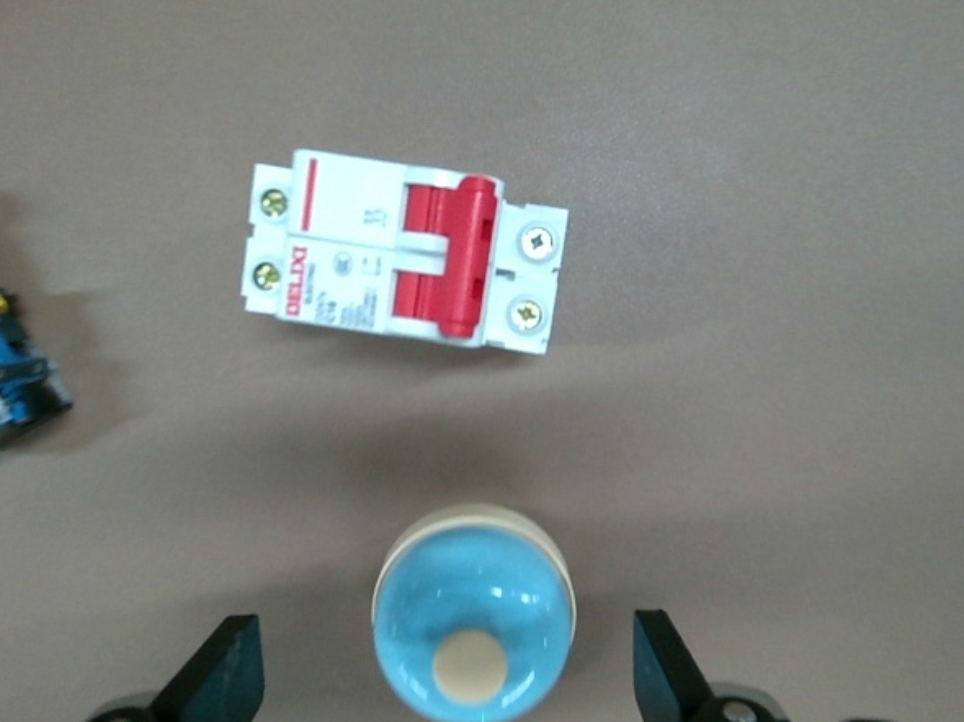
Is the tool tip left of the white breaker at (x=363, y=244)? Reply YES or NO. NO
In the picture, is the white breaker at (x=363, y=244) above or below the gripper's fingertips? above
